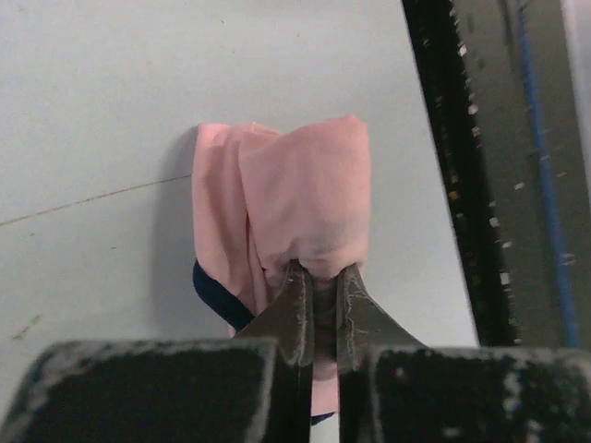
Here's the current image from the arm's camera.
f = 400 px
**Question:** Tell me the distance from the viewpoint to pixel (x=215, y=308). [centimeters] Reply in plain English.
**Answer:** I'd say 13.7cm.

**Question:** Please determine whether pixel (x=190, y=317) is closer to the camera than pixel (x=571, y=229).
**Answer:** Yes.

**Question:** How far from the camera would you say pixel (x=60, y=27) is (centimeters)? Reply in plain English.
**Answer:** Roughly 12.2cm from the viewpoint.

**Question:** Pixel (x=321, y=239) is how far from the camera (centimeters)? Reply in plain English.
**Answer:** 12.3cm, roughly.

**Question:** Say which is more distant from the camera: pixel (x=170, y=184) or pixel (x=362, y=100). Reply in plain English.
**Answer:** Pixel (x=362, y=100) is farther.

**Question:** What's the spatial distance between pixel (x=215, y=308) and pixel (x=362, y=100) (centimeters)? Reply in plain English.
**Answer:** Approximately 11.0cm.

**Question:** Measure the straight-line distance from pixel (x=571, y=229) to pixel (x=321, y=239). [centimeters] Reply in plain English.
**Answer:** That's roughly 23.9cm.

